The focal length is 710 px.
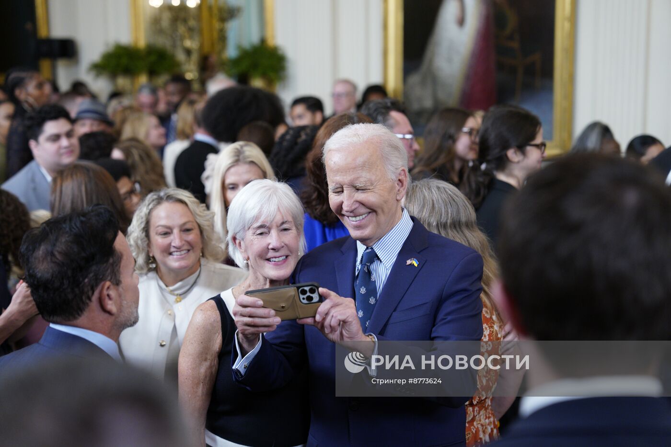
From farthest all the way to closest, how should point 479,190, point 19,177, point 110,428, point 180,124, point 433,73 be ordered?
point 433,73 → point 180,124 → point 19,177 → point 479,190 → point 110,428

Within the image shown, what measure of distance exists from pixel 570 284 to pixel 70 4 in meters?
14.4

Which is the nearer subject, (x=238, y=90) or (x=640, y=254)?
(x=640, y=254)

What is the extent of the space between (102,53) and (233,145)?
1031 centimetres

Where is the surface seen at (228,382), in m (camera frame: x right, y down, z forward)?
(-0.39, 0.58, 2.59)

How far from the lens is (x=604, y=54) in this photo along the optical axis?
855cm

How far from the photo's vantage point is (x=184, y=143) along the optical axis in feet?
23.1

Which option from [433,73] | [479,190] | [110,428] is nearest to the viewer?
[110,428]

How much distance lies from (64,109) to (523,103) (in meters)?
5.92

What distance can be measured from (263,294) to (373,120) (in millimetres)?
2323

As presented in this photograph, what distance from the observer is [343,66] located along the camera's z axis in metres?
10.5

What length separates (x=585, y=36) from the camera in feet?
28.6

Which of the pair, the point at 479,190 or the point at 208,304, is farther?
the point at 479,190

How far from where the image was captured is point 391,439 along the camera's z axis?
2.24 metres

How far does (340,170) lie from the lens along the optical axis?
2.43 metres

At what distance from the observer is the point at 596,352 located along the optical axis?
107 centimetres

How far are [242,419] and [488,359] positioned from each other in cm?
97

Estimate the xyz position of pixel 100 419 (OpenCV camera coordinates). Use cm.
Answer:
(-26, 22, 78)

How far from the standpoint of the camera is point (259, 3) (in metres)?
11.8

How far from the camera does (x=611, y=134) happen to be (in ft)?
22.8

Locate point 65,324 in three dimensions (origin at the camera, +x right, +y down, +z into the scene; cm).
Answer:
(-88, 33, 230)

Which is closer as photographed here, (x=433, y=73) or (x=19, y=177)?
(x=19, y=177)

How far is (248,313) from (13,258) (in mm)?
1948
